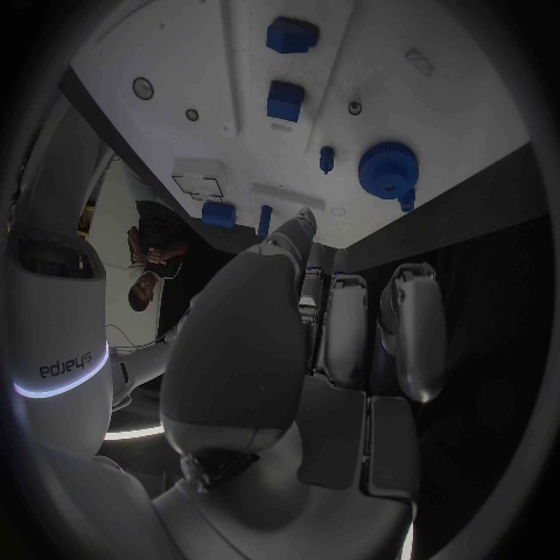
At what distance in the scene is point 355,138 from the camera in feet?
0.353

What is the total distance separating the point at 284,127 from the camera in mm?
107

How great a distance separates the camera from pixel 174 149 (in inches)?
5.59

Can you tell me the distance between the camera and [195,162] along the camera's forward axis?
0.161 meters

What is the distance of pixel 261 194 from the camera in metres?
0.203

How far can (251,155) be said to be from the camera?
153 millimetres

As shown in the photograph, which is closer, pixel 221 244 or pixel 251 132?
pixel 251 132

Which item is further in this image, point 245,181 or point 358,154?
point 245,181

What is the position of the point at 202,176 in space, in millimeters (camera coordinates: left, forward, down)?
(97, 163, -102)

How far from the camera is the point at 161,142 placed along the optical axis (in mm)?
128

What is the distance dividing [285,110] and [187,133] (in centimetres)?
10.7

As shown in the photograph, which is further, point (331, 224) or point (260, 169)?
point (331, 224)

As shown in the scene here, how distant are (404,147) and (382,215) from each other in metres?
0.116

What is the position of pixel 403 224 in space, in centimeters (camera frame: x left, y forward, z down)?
(-19.7, 20.5, -7.4)

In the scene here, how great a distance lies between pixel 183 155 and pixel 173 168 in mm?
47

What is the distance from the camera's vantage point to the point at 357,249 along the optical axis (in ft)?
1.153

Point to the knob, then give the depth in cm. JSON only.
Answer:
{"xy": [389, 167], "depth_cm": 10.7}

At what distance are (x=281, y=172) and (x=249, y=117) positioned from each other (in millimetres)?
70
